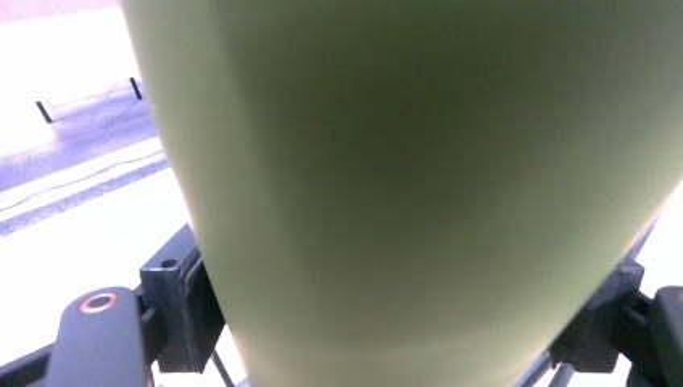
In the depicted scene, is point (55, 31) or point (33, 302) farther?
point (55, 31)

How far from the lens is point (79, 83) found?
4.047ft

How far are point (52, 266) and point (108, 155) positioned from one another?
5.027ft

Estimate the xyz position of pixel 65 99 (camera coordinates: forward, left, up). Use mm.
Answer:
(1926, 1536, 526)

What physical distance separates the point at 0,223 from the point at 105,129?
62.6cm

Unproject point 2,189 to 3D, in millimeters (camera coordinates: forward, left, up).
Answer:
(1352, 1320, 17)

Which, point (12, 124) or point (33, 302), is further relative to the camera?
point (12, 124)

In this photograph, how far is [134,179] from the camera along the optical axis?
139.7cm

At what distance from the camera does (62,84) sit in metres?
1.19

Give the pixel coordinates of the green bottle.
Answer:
[419,162]

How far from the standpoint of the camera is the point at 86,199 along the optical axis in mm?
1310

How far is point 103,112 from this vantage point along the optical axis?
5.981 ft

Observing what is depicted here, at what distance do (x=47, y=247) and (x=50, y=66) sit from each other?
1.24 metres

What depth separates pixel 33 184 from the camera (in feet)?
4.51

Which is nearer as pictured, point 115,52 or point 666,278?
point 666,278

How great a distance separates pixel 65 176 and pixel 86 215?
1.45 metres

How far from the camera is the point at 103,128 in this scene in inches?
66.69

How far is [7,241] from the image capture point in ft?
0.88
